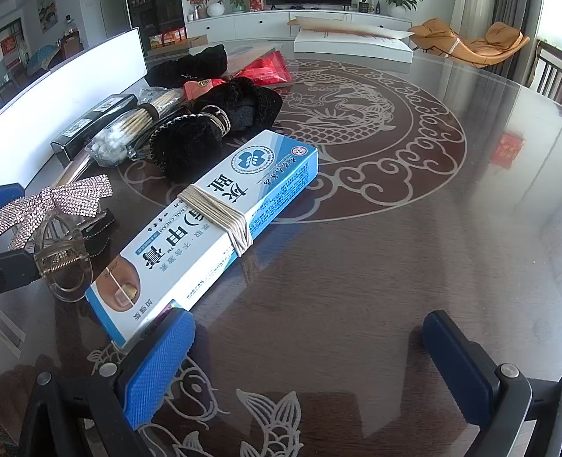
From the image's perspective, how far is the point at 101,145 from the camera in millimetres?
186

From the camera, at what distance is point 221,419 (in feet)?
0.291

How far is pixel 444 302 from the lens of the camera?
0.366 ft

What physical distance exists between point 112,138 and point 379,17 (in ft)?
9.247

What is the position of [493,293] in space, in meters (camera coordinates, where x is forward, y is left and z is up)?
(0.109, -0.113, -0.035)

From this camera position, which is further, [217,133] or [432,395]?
[217,133]

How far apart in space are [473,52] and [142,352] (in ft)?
7.216

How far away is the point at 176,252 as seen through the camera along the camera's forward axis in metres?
0.113

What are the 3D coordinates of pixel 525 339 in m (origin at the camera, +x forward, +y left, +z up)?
(0.089, -0.127, -0.058)

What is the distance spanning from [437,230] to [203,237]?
12.7 centimetres

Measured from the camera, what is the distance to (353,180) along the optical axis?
0.558ft

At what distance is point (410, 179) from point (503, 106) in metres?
0.301

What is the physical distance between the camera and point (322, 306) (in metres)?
0.118

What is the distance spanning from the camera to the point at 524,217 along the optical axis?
0.457ft

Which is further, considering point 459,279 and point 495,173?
point 495,173

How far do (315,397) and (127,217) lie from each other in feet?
0.517

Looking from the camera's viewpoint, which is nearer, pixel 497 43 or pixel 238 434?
pixel 238 434

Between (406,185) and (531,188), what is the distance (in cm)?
13.3

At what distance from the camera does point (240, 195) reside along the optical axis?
0.131m

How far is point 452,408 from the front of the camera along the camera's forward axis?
79 millimetres

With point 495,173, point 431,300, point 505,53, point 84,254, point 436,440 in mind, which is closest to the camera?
point 436,440

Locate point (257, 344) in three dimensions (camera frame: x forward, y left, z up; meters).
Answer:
(0.109, 0.011, -0.050)

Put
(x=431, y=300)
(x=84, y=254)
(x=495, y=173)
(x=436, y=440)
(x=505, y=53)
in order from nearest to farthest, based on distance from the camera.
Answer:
(x=436, y=440)
(x=431, y=300)
(x=84, y=254)
(x=495, y=173)
(x=505, y=53)
